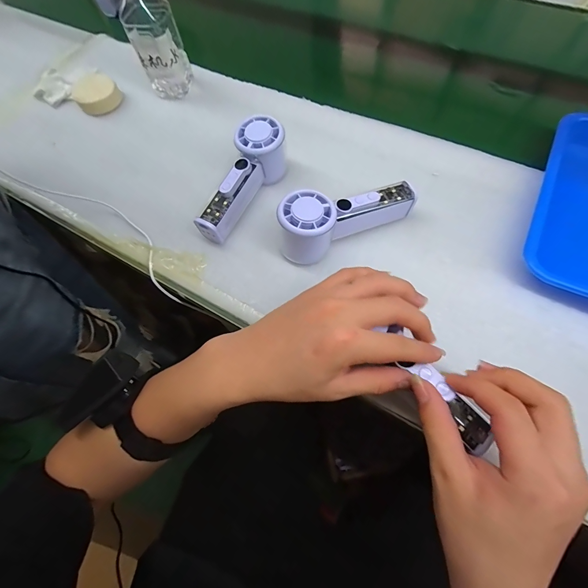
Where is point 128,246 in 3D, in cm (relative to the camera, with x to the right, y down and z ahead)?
(-19.8, -5.6, 36.3)

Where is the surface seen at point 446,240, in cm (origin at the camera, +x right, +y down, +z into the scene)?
(16.9, -6.0, 33.9)

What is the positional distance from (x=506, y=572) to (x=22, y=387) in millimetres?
509

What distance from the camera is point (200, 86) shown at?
0.482 meters

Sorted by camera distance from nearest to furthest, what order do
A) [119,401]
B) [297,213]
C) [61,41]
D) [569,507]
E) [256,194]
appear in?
[569,507] → [119,401] → [297,213] → [256,194] → [61,41]

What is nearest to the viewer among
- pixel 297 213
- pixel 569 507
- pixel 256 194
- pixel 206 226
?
pixel 569 507

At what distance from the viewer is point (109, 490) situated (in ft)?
0.914

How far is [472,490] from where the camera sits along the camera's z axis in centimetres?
18.4

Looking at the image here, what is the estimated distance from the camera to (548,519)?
0.525 feet

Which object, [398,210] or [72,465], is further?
[398,210]

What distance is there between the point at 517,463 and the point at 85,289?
0.703 m

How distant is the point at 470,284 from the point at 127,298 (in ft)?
2.620

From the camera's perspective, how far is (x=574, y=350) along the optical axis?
290mm

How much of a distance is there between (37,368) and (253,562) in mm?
361

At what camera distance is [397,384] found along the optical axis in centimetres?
22.8

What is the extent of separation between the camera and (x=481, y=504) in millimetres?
178

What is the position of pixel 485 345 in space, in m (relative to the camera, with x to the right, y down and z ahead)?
(0.179, 0.048, 0.285)

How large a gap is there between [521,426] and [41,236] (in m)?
0.613

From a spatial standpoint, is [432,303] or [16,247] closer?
[432,303]

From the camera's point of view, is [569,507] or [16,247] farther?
[16,247]

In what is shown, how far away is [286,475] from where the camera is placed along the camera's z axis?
431 millimetres

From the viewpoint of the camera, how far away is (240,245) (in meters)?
0.354

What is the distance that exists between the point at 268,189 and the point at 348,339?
24.6 centimetres
